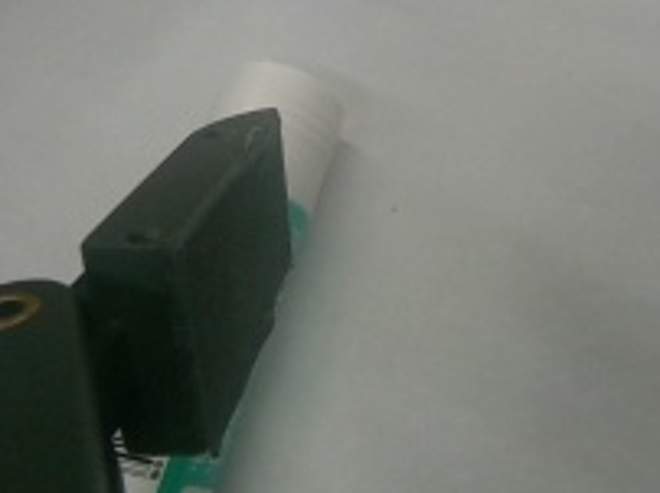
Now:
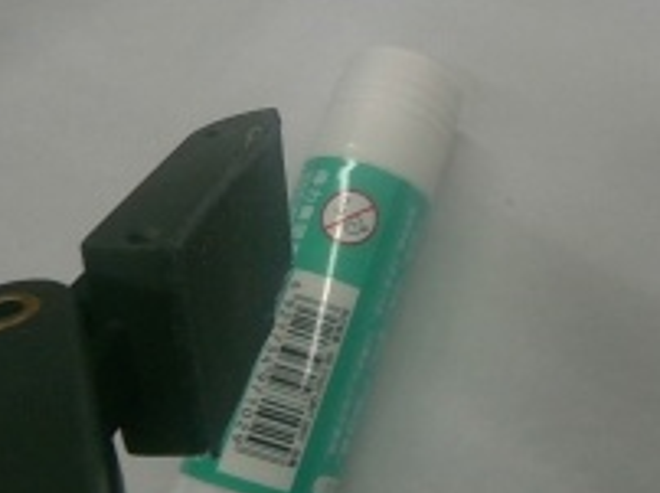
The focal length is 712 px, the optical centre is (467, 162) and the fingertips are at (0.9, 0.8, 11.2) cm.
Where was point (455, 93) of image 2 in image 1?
[336, 106]
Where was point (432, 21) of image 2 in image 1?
[325, 34]
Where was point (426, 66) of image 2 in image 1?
[305, 82]
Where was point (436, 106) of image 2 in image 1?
[314, 120]
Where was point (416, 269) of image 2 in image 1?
[297, 278]
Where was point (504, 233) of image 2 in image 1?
[389, 239]
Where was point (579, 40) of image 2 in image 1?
[469, 48]
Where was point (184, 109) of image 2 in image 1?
[74, 131]
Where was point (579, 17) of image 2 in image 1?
[470, 26]
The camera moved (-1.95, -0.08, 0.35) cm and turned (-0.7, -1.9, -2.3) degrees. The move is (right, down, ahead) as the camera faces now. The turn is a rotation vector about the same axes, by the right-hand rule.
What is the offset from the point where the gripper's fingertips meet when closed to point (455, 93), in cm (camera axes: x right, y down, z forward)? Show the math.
Same point in image 1: (336, 106)
Lens distortion: small
With the camera's turn undone = (336, 106) rotated by (0.7, 1.9, 2.3) degrees = (363, 93)
Parallax in x = 363 - 455 = -92 px
Pixels from centre = 363 - 467 = -104 px
Depth = (focal length * move right - pixels from centre * move ahead) / parallax = (712 * (-1.95) - (-104) * 0.35) / (-92) = (-1388.4 - (-36.4)) / (-92) = -1352 / (-92) = 14.7 cm
Right of the camera = (x - centre x) * depth / focal length = (455 - 467) * 14.7 / 712 = -0.2 cm
Down from the camera = (y - centre y) * depth / focal length = (93 - 162) * 14.7 / 712 = -1.4 cm
Offset = (right, down, depth) - fingertips = (-0.2, -1.4, 14.7) - (0.9, 0.8, 11.2) = (-1.1, -2.2, 3.5) cm
Would the fingertips close on that exact spot? no
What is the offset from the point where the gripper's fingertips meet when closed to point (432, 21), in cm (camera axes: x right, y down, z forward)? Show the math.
Same point in image 1: (325, 34)
Lens distortion: small
With the camera's turn undone = (325, 34) rotated by (0.7, 1.9, 2.3) degrees = (354, 21)
Parallax in x = 354 - 432 = -78 px
Pixels from centre = 354 - 467 = -113 px
Depth = (focal length * move right - pixels from centre * move ahead) / parallax = (712 * (-1.95) - (-113) * 0.35) / (-78) = (-1388.4 - (-39.55)) / (-78) = -1348.85 / (-78) = 17.3 cm
Right of the camera = (x - centre x) * depth / focal length = (432 - 467) * 17.3 / 712 = -0.9 cm
Down from the camera = (y - centre y) * depth / focal length = (21 - 162) * 17.3 / 712 = -3.4 cm
Offset = (right, down, depth) - fingertips = (-0.9, -3.4, 17.3) - (0.9, 0.8, 11.2) = (-1.8, -4.2, 6.1) cm
Would the fingertips close on that exact spot? no
